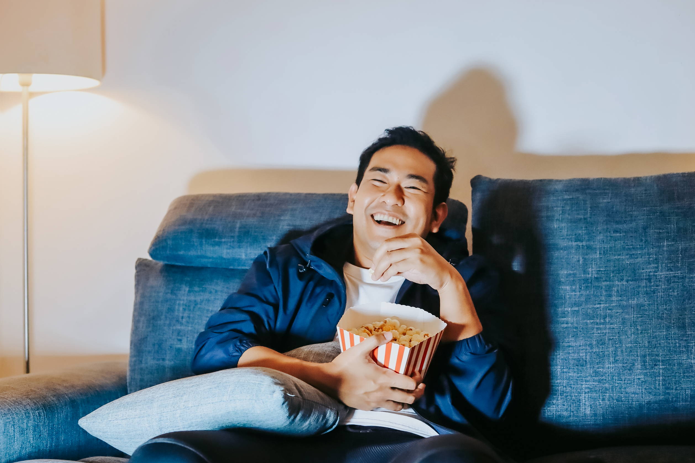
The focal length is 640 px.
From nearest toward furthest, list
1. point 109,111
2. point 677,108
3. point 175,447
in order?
1. point 175,447
2. point 677,108
3. point 109,111

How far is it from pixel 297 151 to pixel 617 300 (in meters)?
1.10

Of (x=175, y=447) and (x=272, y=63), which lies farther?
(x=272, y=63)

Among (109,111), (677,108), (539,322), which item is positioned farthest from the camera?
(109,111)

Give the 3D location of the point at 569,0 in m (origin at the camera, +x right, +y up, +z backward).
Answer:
(0.66, 0.69, -1.94)

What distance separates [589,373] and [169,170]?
4.94ft

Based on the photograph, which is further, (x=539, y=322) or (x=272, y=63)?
(x=272, y=63)

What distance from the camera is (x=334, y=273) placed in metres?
1.51

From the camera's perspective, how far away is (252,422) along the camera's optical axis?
1.10 metres

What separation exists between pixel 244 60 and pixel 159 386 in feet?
4.22

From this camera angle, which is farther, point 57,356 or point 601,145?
point 57,356

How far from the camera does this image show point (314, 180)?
2122 mm

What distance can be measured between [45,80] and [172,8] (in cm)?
51

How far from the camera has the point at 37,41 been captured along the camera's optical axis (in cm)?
195

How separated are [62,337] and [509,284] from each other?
1.66 meters

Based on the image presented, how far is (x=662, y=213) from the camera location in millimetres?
1546

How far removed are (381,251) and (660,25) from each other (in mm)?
1210

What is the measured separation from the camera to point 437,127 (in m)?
2.04

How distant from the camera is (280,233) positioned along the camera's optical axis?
1744mm

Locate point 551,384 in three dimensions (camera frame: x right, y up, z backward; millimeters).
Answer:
(477, -357, -1497)

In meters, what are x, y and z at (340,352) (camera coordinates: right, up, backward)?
(-0.02, -0.26, -1.38)

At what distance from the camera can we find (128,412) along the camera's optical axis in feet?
3.90

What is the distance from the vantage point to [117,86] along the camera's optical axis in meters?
2.26
